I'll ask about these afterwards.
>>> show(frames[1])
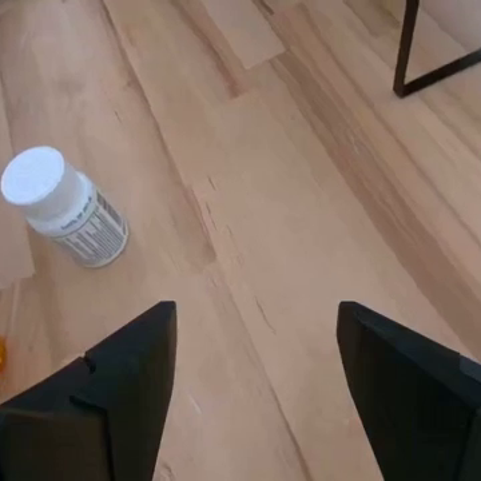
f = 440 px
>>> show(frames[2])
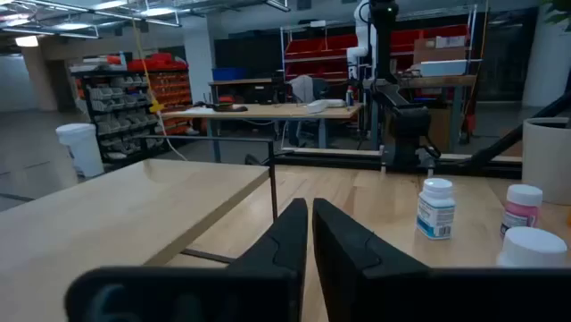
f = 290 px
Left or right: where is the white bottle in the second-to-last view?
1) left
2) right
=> 1
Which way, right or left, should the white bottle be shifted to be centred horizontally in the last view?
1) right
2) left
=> 2
